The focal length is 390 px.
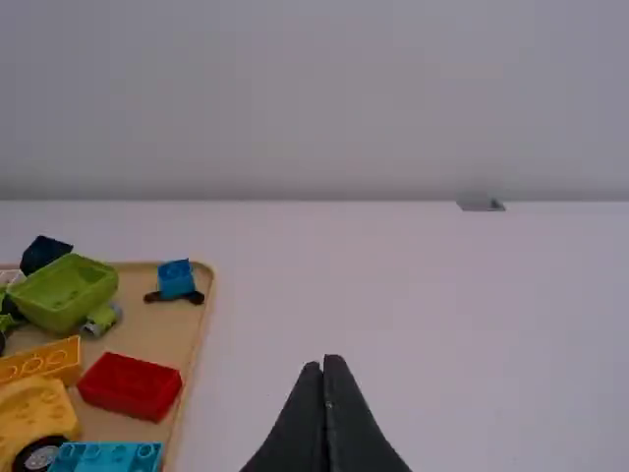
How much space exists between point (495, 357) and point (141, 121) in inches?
20.30

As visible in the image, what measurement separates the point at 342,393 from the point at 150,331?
0.32m

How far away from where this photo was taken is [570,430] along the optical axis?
0.909 feet

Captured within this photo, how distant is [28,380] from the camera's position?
0.27 metres

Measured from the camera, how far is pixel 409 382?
310 millimetres

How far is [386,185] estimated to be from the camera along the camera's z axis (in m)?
0.59

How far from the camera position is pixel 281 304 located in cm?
38.2

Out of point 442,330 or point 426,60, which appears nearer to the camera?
point 442,330

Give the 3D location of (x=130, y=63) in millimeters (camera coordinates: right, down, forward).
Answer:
(-245, -224, 483)

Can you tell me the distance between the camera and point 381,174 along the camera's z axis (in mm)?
583

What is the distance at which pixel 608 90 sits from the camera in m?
0.53

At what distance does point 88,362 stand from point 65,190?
1.201 ft

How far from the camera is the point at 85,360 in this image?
1.040 feet

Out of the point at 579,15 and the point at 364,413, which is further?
the point at 579,15

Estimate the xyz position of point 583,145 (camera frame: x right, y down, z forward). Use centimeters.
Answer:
(39.1, -14.2, 57.1)

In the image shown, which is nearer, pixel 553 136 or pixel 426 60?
pixel 426 60

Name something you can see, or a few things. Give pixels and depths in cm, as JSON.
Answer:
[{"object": "plain pale grey wall", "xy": [323, 88], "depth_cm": 51.2}]
